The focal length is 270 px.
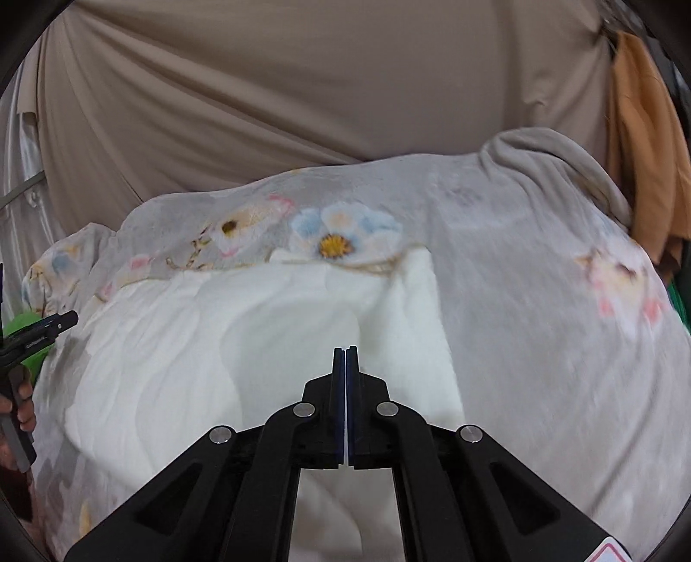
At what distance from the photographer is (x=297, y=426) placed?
7.0 cm

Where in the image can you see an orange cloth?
(644, 138)

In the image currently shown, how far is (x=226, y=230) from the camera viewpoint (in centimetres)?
45.2

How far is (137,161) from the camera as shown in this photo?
0.49 meters

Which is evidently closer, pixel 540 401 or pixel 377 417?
pixel 377 417

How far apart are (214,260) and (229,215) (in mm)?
114

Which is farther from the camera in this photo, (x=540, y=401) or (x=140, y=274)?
(x=140, y=274)

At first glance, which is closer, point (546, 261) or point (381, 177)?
point (546, 261)

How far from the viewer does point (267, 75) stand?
372mm

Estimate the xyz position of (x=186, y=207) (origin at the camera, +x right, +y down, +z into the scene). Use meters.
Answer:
(-0.410, -0.208, 0.565)

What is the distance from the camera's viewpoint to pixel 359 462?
6.5cm

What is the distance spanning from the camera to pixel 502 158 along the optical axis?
41.1cm

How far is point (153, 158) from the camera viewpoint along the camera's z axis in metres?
0.49

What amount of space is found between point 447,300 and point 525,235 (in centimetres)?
19.5

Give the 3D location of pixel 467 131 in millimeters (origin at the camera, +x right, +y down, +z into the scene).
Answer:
(263, -349, 469)

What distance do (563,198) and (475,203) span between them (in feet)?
0.58

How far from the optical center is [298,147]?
20.36 inches

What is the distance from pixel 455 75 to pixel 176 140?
633 mm
